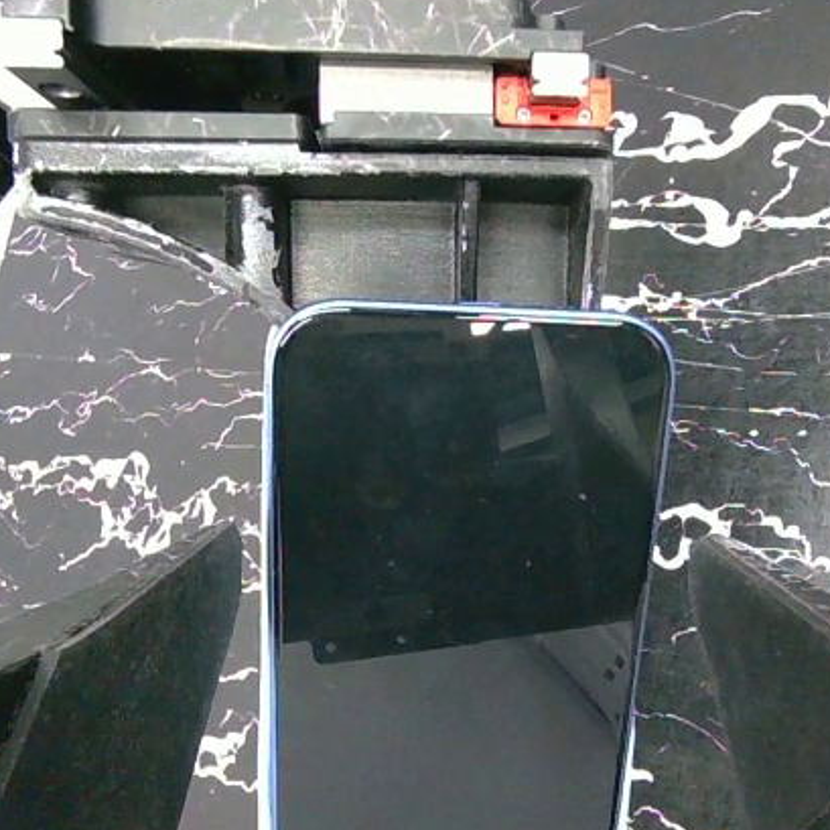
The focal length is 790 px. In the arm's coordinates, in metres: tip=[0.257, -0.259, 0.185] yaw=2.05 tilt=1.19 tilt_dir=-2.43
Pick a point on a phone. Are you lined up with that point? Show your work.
Phone: at (461, 455)
Where the gripper would land if lowered straight down: (461, 554)
Offset right in the image ≈ 0.006 m
Offset up in the image ≈ 0.015 m
Image right, in the arm's axes = (cos(yaw), sin(yaw)) = (cos(2.05), sin(2.05)) = (-0.461, 0.887)
Image up, in the arm's axes = (-sin(yaw), cos(yaw)) = (-0.887, -0.461)
Move = offset right × image right + offset up × image up = 0.006 × (-0.461, 0.887) + 0.015 × (-0.887, -0.461) = (-0.016, -0.002) m
Goal = tip + move = (0.257, -0.259) + (-0.016, -0.002) = (0.241, -0.261) m
Length of the move = √((-0.016)² + (-0.002)²) = 0.016 m
Lined up (within 0.02 m)? 0.016 < 0.02, so yes
